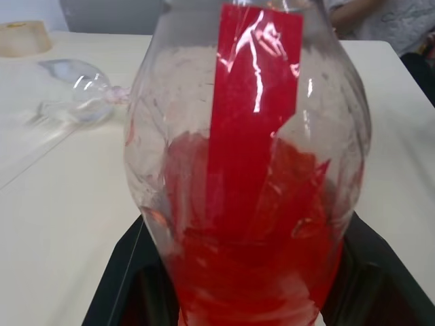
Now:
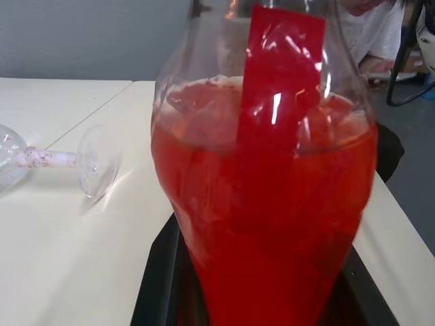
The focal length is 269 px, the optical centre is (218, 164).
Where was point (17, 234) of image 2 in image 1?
[108, 159]
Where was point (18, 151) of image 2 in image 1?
[107, 89]
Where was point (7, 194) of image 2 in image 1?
[96, 128]
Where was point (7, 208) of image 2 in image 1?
[97, 139]
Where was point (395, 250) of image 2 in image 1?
out of view
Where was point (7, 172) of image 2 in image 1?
[96, 108]
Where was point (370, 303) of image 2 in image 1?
on the gripper
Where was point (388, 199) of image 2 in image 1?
out of view
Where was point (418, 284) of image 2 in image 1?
out of view
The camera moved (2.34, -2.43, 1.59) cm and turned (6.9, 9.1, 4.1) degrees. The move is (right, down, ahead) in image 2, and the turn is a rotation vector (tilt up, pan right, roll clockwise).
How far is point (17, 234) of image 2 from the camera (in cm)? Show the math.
In image 1: (108, 159)
Lens distortion: too large to triangulate
Depth by eye ≈ 21.9 cm
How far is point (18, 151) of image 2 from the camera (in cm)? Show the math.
In image 1: (107, 89)
Lens distortion: too large to triangulate
Depth by eye ≈ 24.5 cm
